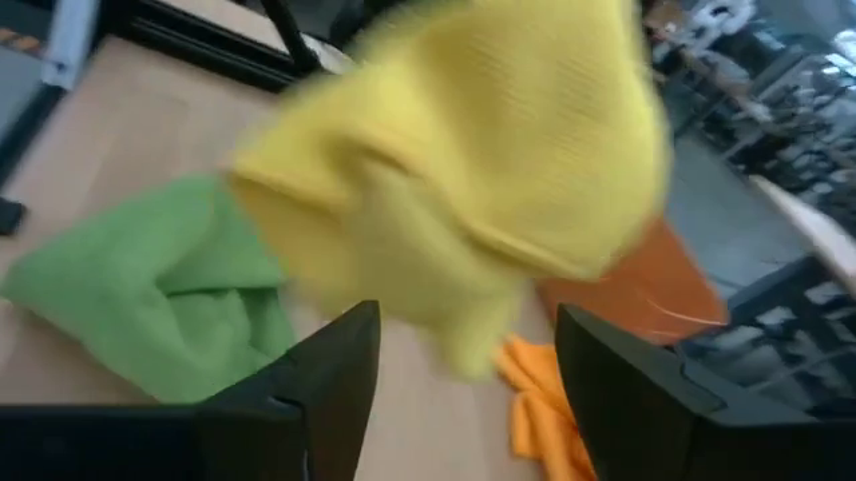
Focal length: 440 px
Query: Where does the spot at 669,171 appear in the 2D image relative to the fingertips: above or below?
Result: above
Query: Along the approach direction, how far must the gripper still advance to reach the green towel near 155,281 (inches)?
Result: 5.0
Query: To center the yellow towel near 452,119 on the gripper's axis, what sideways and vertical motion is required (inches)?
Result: left: 0.2 / up: 1.8
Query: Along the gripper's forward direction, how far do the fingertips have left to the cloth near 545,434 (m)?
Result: 0.202
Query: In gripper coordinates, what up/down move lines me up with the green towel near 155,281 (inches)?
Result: down: 2.0
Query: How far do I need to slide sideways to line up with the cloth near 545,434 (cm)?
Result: right: 9.1
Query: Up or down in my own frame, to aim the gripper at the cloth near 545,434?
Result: down
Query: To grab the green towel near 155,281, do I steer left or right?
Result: left
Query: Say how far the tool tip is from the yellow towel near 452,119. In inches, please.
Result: 2.1
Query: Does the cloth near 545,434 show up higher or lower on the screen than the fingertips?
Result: lower
